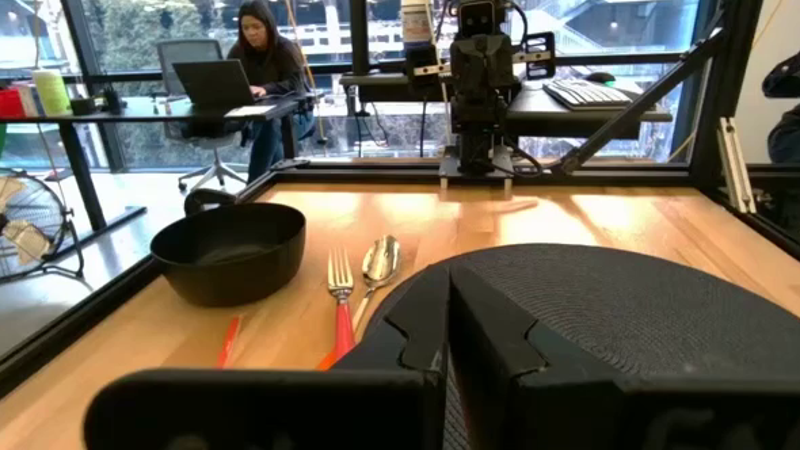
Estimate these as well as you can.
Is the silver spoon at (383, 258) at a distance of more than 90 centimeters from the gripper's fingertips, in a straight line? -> no
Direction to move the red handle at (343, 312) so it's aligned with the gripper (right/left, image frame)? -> right
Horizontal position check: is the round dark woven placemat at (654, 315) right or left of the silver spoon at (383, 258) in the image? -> right
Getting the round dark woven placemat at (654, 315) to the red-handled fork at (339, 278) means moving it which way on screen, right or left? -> left
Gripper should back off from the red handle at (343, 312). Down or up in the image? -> up
